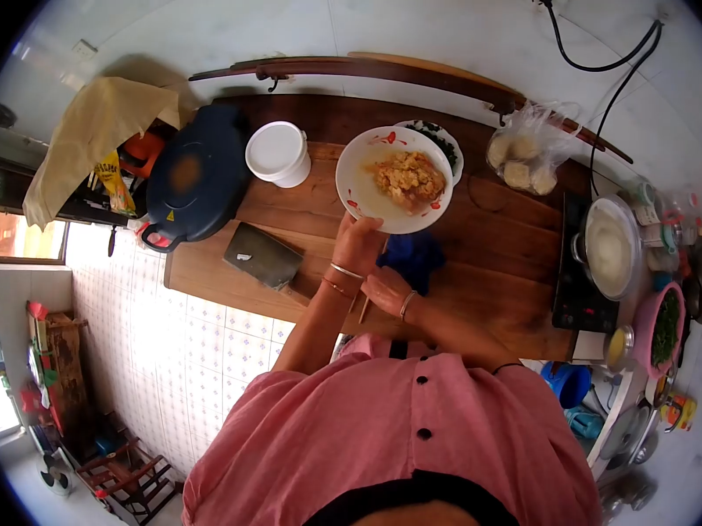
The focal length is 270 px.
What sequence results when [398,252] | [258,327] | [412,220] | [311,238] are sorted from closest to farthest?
[412,220]
[398,252]
[311,238]
[258,327]

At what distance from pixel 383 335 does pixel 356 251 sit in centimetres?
27.0

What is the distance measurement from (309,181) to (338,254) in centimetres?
30.4

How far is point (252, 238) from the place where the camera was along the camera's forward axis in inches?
24.62

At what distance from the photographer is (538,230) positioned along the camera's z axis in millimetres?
582

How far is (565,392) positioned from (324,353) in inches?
64.43

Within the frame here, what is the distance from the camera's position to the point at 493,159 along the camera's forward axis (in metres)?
0.56

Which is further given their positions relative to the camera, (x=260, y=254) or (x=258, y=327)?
(x=258, y=327)

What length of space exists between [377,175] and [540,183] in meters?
0.44

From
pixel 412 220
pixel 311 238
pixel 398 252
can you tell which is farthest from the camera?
pixel 311 238

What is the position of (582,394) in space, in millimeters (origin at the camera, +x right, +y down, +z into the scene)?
(1580, 903, 1175)

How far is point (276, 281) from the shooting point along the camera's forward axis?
23.82 inches

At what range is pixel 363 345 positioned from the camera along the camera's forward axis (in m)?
0.51

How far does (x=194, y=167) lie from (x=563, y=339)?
3.517 feet

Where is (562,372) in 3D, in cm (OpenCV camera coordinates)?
(122.2, 63.4, 111.6)

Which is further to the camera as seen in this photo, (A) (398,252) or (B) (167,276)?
(B) (167,276)

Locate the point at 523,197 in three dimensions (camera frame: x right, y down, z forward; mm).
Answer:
(438, -171, 577)

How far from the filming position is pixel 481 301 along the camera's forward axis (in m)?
0.58

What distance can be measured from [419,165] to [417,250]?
20.0cm

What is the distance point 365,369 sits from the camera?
0.33 meters

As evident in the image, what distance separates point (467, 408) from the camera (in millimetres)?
217

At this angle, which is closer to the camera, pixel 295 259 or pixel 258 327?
pixel 295 259

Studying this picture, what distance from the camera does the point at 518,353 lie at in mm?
571
